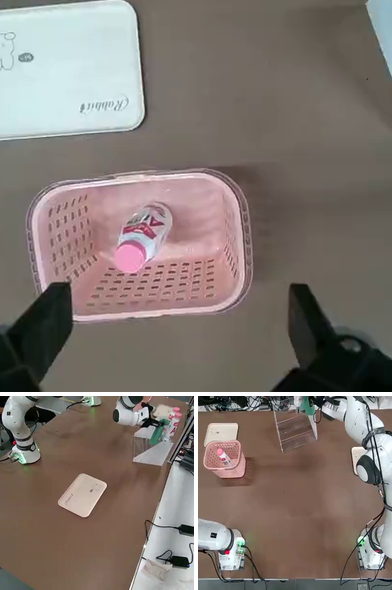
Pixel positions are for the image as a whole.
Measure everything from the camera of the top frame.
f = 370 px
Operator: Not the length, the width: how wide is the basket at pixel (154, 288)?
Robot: approx. 20.2 centimeters
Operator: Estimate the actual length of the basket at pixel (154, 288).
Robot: approx. 29.9 centimeters
